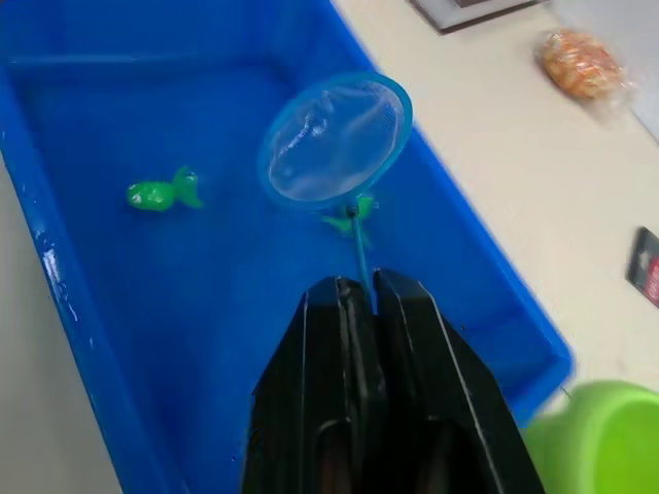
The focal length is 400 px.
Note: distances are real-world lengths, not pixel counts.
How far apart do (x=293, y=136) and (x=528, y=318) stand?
144 mm

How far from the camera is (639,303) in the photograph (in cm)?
33.5

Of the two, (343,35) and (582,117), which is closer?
(343,35)

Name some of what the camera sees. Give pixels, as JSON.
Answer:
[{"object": "net", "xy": [336, 144]}]

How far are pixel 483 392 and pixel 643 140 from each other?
0.547 meters

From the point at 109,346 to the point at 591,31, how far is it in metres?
0.661

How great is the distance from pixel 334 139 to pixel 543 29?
1.531 feet

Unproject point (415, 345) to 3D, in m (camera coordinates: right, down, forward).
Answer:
(0.014, 0.016, 0.064)

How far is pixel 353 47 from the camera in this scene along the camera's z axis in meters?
0.224

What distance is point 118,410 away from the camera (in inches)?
4.34

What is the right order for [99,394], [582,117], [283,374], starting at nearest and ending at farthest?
[283,374] → [99,394] → [582,117]

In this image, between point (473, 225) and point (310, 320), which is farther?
point (473, 225)

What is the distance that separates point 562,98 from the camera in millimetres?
447

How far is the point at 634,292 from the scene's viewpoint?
0.339 m

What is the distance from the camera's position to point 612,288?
0.334m

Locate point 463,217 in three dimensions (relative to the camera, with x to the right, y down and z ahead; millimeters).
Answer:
(69, -14, 205)

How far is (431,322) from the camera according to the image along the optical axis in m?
0.069

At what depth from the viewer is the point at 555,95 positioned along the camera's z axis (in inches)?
17.50
